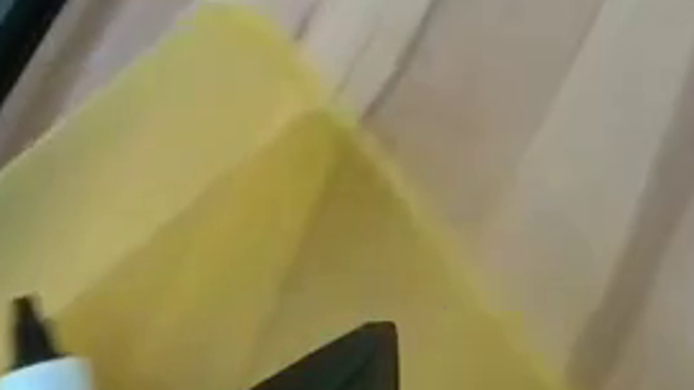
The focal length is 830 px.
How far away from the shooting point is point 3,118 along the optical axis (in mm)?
339

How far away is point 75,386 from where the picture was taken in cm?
27.5

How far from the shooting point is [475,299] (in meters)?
0.267

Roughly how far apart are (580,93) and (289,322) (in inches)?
4.90

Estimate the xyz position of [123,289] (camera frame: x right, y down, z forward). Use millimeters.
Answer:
(-75, 33, 309)

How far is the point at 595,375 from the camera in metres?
0.250

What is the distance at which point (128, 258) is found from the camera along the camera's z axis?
31.1cm

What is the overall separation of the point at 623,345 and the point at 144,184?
0.579 ft

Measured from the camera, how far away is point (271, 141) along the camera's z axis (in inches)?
11.93

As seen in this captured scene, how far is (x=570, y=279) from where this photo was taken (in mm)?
259

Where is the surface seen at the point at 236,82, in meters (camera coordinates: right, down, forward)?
(-0.038, -0.040, 0.312)

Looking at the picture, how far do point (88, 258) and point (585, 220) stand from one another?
0.175 m

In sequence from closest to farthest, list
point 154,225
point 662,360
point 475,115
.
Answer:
1. point 662,360
2. point 475,115
3. point 154,225

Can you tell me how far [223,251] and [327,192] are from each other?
1.63 inches

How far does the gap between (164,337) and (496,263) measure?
4.59 inches

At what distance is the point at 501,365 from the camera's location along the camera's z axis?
0.260 meters

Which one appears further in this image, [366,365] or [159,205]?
[159,205]

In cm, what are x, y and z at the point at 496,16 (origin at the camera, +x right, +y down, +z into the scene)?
(5.2, -6.2, 28.6)

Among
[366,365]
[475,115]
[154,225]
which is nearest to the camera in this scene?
[366,365]

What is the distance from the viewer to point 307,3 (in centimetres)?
31.0

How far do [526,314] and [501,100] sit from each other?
73mm

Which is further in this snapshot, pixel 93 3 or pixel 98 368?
pixel 93 3
